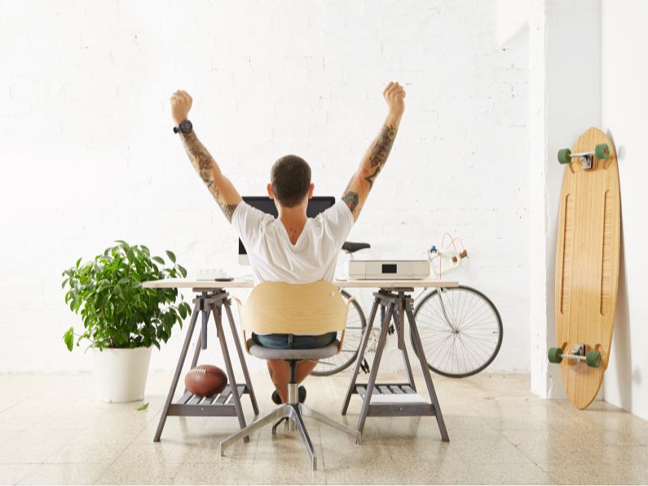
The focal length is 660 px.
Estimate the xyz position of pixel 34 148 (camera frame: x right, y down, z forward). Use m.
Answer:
(-1.99, -0.65, 4.51)

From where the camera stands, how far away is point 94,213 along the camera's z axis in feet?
14.8

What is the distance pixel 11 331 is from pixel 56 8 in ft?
7.32

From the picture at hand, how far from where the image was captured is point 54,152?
4508mm

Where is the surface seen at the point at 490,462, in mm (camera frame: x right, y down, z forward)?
(631, 834, 2491)

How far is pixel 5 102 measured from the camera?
451cm

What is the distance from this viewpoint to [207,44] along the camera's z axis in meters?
4.53

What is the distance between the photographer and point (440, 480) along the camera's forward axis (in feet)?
7.49

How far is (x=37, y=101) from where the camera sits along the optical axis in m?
4.51

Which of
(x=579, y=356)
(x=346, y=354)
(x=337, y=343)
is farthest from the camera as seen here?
(x=346, y=354)

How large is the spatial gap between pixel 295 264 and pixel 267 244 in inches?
5.1

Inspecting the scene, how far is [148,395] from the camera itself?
376cm

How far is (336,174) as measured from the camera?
14.9 feet

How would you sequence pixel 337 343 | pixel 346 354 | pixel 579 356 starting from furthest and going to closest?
pixel 346 354 → pixel 579 356 → pixel 337 343

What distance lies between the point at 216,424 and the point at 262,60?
2.56m

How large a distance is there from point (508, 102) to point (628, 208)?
156cm

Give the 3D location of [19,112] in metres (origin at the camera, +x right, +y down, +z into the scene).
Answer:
(-2.09, -0.89, 4.51)

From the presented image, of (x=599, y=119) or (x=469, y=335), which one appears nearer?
(x=599, y=119)

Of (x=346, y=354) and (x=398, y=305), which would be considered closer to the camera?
(x=398, y=305)

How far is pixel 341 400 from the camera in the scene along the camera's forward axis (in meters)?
3.64

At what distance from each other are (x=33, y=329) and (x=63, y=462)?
7.29ft

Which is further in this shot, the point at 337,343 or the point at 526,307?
the point at 526,307

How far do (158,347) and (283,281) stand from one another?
1.49 meters
